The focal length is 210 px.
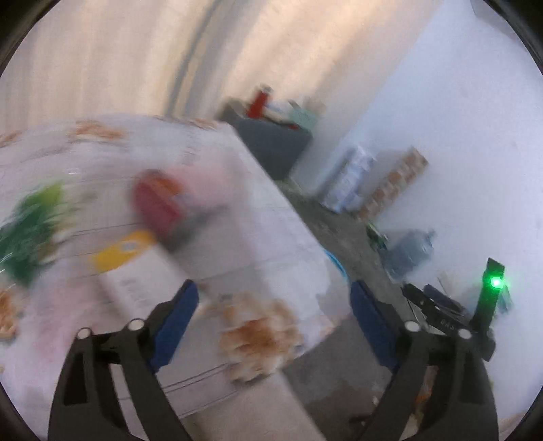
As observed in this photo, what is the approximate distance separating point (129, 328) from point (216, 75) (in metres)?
1.078

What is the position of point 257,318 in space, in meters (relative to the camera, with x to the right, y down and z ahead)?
(-0.016, 0.106, 0.231)

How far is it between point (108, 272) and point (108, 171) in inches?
7.91

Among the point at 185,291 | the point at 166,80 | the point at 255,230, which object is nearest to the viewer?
the point at 185,291

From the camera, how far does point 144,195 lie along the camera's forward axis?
199mm

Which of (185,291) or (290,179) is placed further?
(290,179)

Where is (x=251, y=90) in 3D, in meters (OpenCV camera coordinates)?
(-0.119, -0.849, 1.072)

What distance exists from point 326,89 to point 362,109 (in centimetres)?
32.4

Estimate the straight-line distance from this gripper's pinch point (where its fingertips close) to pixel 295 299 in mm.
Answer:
161

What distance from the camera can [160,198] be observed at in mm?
201

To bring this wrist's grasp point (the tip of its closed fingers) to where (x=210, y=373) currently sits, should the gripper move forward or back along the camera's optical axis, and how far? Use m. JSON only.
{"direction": "forward", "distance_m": 0.034}

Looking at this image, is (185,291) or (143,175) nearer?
(185,291)

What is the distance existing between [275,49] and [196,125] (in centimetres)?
88.9

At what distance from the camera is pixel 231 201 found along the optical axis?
347 mm

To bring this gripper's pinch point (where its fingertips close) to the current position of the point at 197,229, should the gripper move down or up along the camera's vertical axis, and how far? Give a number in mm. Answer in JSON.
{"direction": "up", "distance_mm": 34}

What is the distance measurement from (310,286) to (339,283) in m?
0.068

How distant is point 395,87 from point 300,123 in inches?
28.06

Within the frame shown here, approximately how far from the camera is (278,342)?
0.730 ft

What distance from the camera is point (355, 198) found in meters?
1.565

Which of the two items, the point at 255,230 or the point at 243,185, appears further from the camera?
the point at 243,185

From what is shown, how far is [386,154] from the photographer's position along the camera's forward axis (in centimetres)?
139.9

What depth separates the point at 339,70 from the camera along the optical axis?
1.062 meters

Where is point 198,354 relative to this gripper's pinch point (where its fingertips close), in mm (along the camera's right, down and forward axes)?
(-72, 91, 42)

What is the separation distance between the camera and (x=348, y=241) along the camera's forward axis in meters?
1.345

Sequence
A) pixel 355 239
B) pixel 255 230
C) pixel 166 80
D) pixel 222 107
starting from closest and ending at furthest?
pixel 255 230 < pixel 166 80 < pixel 222 107 < pixel 355 239

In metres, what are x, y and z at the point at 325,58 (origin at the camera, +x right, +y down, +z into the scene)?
(0.359, -1.137, 1.013)

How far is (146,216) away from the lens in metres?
0.201
